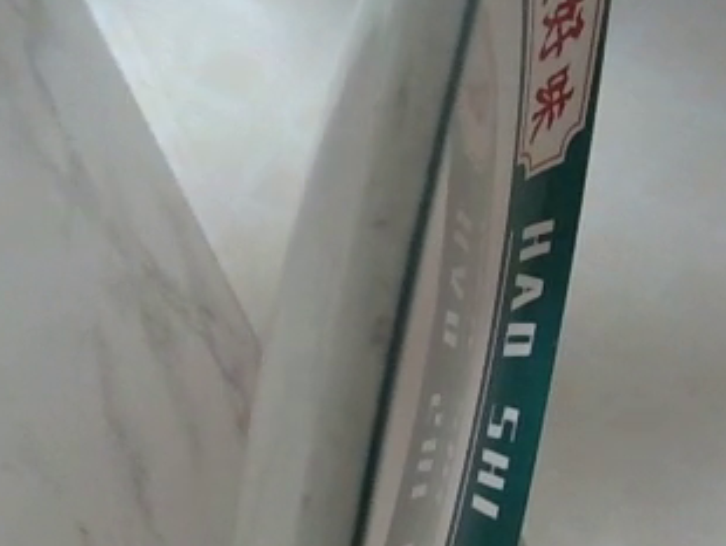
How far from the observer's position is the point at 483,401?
187 mm

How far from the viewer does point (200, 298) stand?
0.46 meters

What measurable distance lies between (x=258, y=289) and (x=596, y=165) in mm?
183

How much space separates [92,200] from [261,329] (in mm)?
163

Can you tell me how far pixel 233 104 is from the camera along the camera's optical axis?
0.42 m

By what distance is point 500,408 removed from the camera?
18.8 cm

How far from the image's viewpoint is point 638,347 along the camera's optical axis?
0.48m

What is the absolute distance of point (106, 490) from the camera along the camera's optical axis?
1.167 feet

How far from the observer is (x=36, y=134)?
0.35 m

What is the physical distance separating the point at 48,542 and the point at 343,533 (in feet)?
0.97

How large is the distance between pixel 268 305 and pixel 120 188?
0.13 meters

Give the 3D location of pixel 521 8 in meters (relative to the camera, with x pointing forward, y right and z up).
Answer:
(0.159, 0.025, 0.043)

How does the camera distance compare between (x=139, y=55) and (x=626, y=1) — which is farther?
(x=139, y=55)

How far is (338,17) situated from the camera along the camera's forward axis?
0.39 metres

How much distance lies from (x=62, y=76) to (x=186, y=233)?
0.363ft

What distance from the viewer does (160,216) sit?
0.43m

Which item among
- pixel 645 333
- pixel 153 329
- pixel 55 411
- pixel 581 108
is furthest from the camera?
pixel 645 333

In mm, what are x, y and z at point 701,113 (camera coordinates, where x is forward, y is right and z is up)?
(395, 134, 63)

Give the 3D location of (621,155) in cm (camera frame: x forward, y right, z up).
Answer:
(41.2, 10.8, 4.9)

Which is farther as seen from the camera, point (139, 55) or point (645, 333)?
point (645, 333)

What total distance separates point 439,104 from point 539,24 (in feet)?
0.36

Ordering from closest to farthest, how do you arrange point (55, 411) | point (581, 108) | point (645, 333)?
point (581, 108) → point (55, 411) → point (645, 333)

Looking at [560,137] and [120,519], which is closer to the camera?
[560,137]
